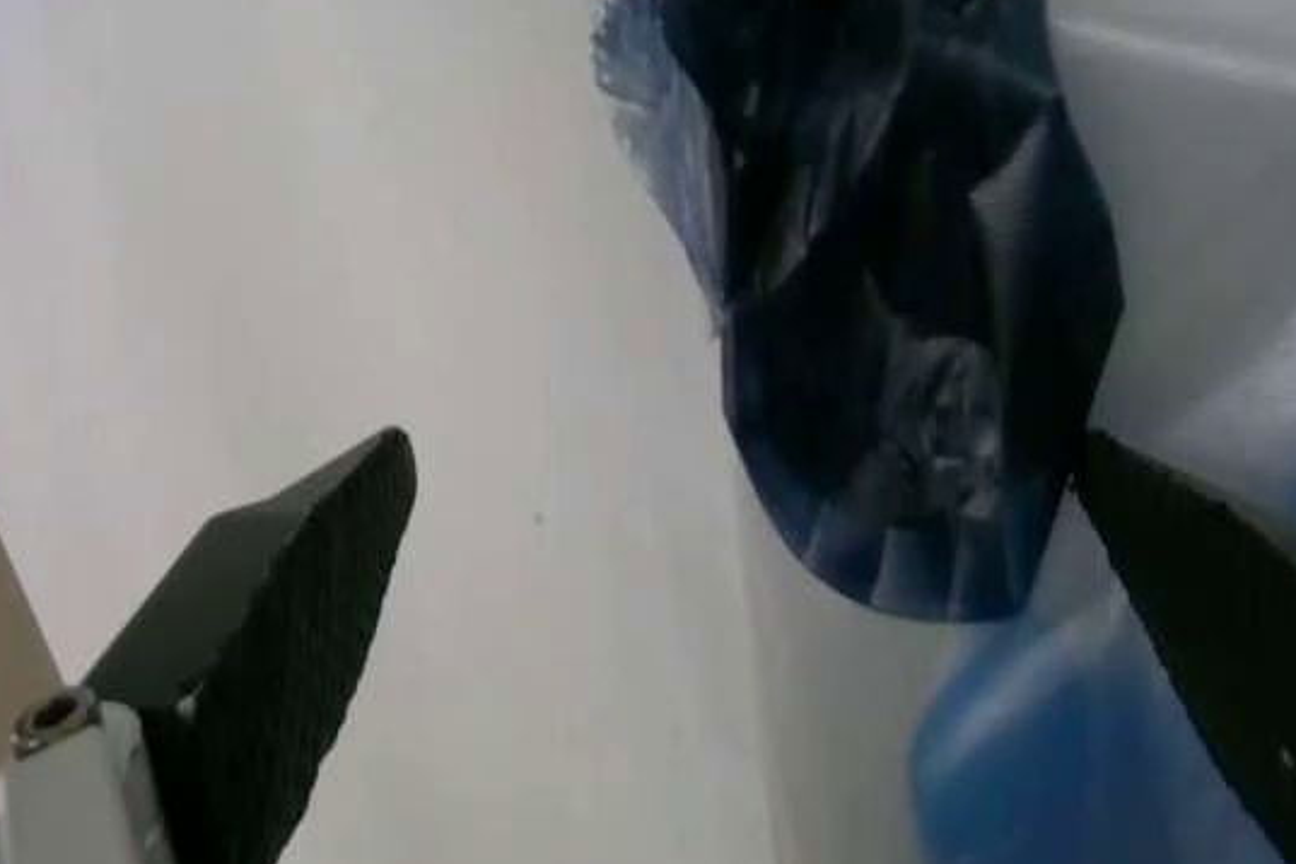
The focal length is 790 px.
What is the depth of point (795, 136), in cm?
10.7
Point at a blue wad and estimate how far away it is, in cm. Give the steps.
Position in the image: (841, 114)
Opposite edges: (693, 267), (1081, 157)
Span in pixels = sqrt((1081 - 693)^2 + (267 - 157)^2) = 403 px
True span: about 5.3 cm
Depth = focal length * true span / span in pixels = 790 * 5.3 / 403 = 10.4 cm
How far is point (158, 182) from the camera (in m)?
0.311
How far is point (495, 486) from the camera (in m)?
0.229
